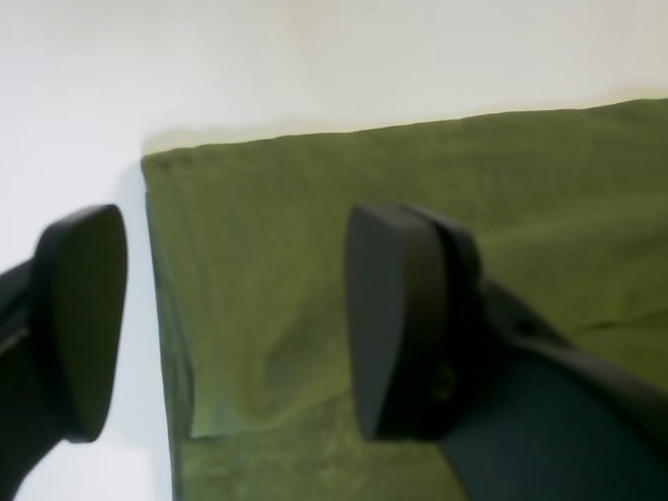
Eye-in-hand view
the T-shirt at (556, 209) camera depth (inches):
9.1
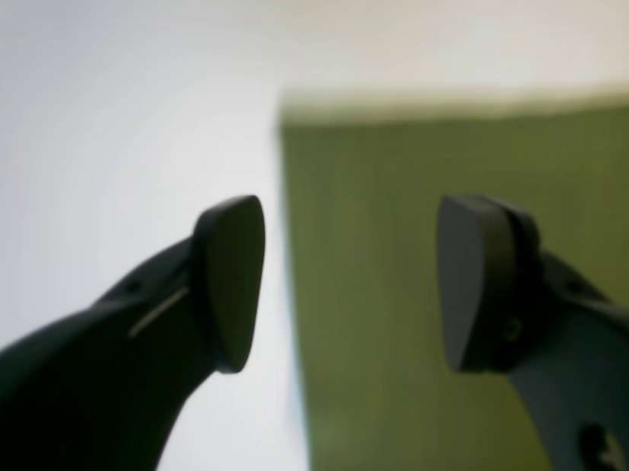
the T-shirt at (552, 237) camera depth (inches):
10.6
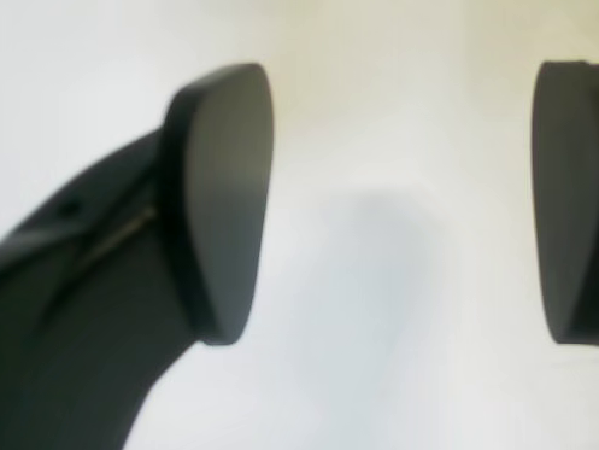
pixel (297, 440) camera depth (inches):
5.7
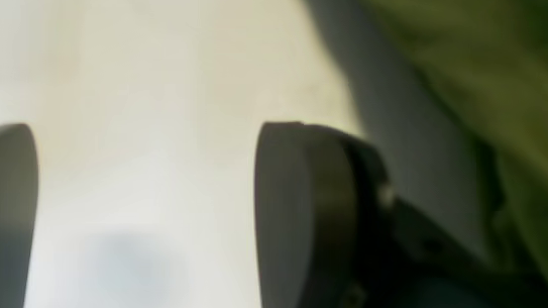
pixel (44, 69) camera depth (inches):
6.1
